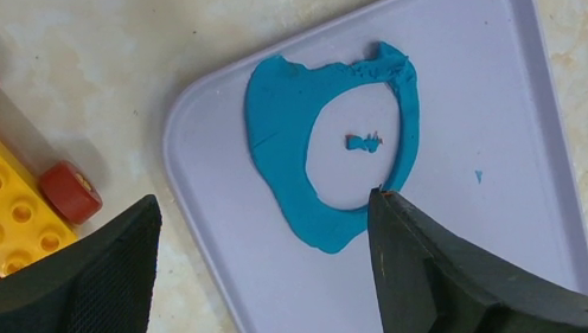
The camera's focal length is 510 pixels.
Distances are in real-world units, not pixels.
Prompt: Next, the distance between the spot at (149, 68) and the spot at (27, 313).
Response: About 18.0 centimeters.

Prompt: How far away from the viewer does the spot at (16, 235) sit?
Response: Depth: 19.8 centimeters.

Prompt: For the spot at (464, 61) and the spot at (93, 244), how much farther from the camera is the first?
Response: The gap is 18.6 centimeters.

